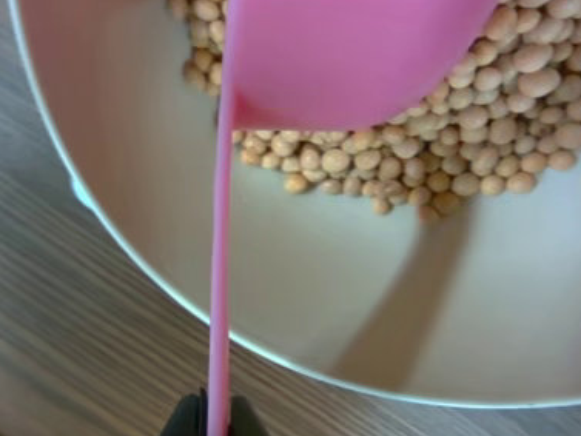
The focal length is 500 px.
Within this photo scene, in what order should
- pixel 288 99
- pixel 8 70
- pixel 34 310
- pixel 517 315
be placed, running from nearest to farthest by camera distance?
pixel 288 99, pixel 517 315, pixel 8 70, pixel 34 310

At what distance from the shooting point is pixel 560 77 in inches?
5.36

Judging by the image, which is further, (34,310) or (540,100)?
(34,310)

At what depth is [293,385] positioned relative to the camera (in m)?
0.262

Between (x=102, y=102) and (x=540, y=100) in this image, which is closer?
(x=102, y=102)

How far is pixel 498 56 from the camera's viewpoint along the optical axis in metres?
0.130

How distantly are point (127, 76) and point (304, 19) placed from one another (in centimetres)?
5.2

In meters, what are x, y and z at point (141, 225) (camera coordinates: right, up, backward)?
(-0.037, -0.002, -0.119)

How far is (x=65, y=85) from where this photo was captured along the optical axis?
0.350ft

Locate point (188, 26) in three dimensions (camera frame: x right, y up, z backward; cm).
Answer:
(-2.9, 5.3, -13.8)

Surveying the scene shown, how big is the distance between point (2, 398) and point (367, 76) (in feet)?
1.118

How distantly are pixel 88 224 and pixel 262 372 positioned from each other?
0.119 m

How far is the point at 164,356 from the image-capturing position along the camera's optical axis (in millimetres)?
272

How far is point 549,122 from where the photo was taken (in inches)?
5.53

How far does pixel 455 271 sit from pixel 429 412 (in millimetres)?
135

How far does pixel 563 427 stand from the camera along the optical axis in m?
0.243

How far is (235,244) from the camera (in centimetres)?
13.9

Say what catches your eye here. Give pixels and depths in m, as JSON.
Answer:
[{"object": "glossy pink scoop", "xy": [345, 22], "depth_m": 0.100}]
